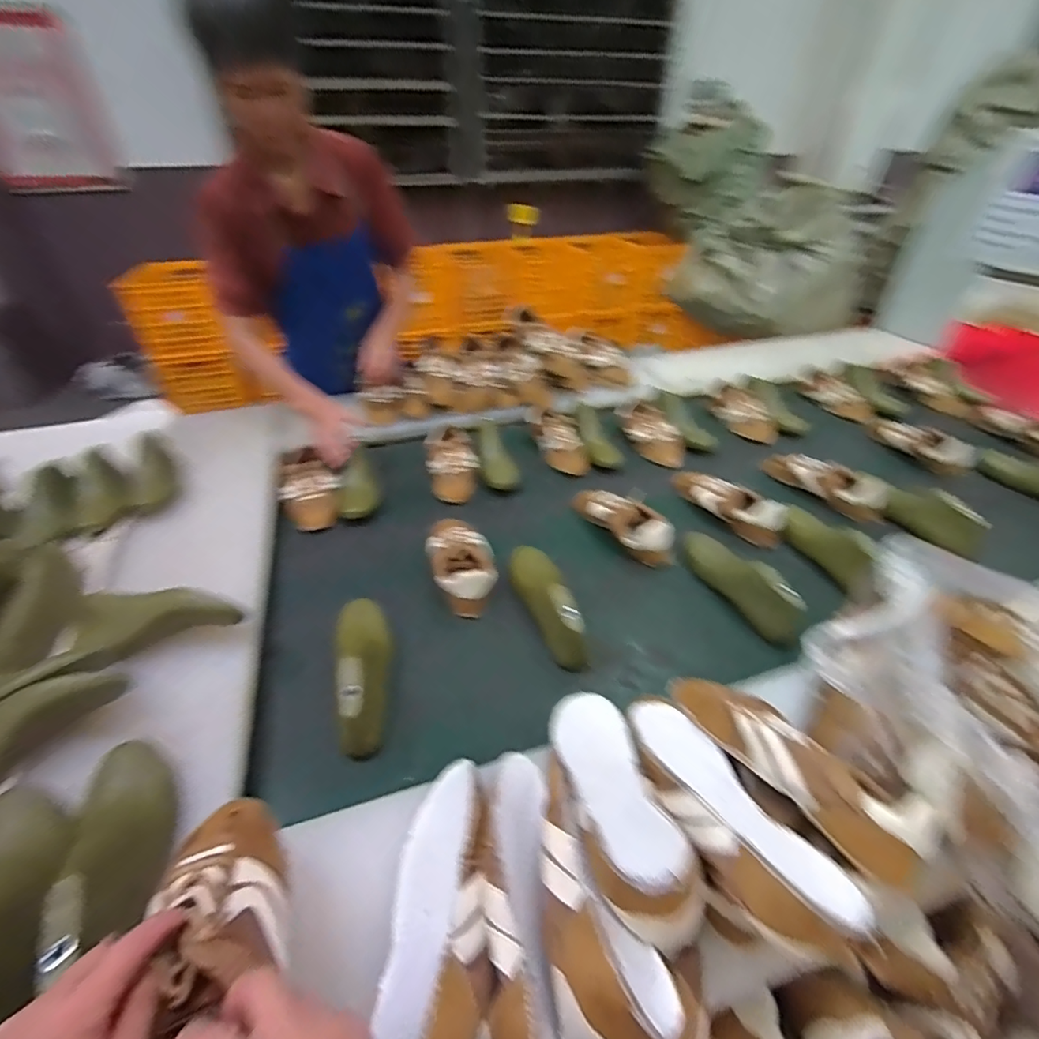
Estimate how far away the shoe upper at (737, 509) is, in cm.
98.7
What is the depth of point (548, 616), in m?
0.727
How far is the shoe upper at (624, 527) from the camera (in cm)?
92.3
